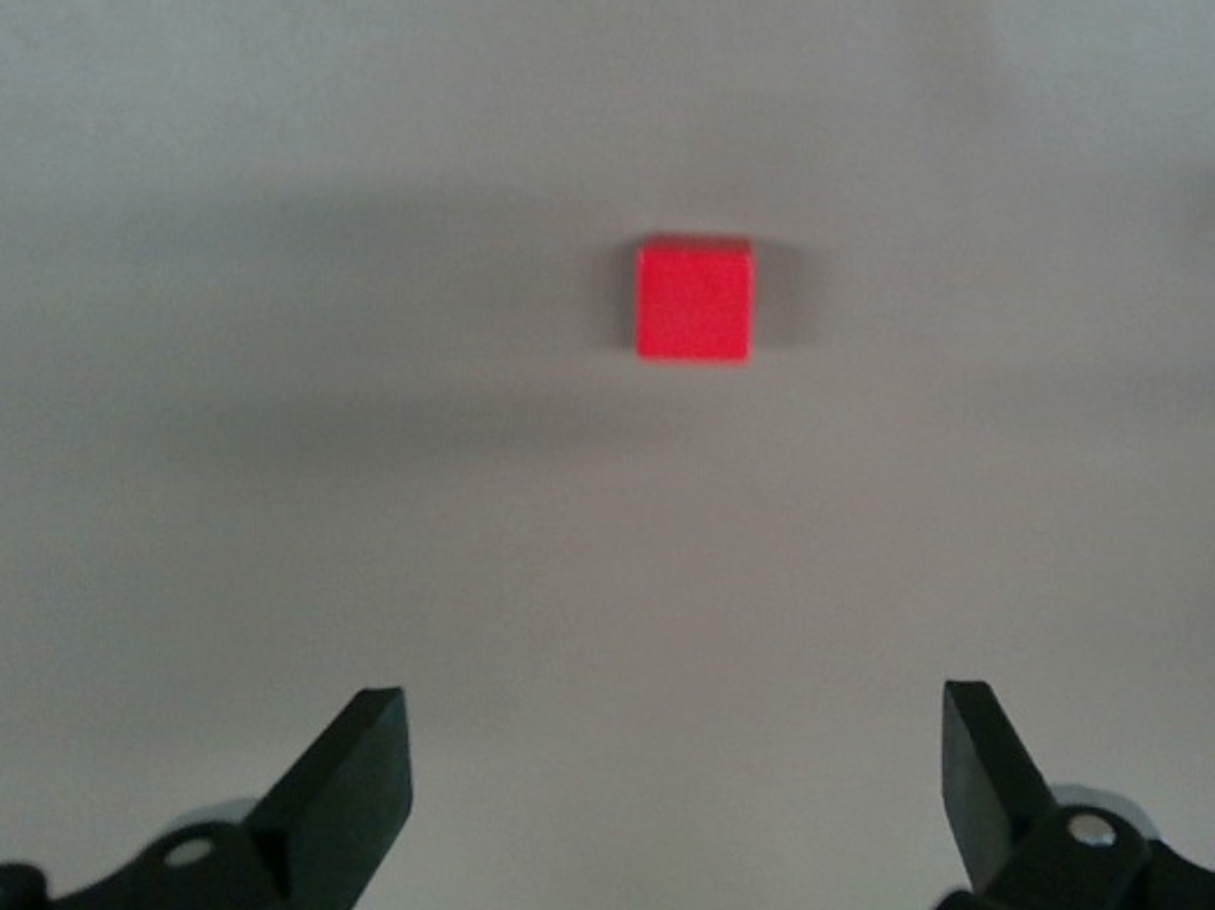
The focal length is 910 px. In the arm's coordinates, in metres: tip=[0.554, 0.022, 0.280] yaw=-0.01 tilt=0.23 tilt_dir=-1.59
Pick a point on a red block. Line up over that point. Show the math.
Red block: pixel (693, 299)
Spot straight below the gripper: (713, 334)
Gap right in the picture ≈ -0.008 m
Gap up in the picture ≈ 0.016 m
Picture right, in the arm's axes = (cos(yaw), sin(yaw)) = (cos(-0.01), sin(-0.01)) = (1.000, -0.010)
Picture up, in the arm's axes = (-sin(yaw), cos(yaw)) = (0.010, 1.000)
Move = gap right × picture right + gap up × picture up = -0.008 × (1.000, -0.010) + 0.016 × (0.010, 1.000) = (-0.008, 0.016) m
Goal = tip + move = (0.554, 0.022) + (-0.008, 0.016) = (0.546, 0.038) m
Distance to move = √((-0.008)² + 0.016²) = 0.018 m
Already lined up (within 0.02 m)? 0.018 < 0.02, so yes
